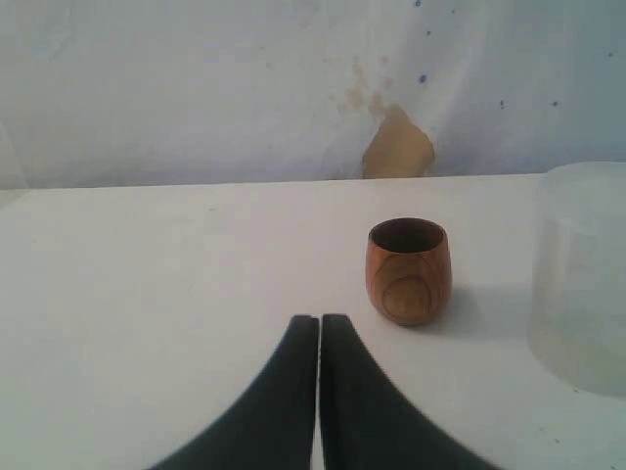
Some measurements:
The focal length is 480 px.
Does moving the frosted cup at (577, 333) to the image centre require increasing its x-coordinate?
no
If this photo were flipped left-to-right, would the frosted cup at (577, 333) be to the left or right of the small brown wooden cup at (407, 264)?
left
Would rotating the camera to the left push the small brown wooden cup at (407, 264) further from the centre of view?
yes
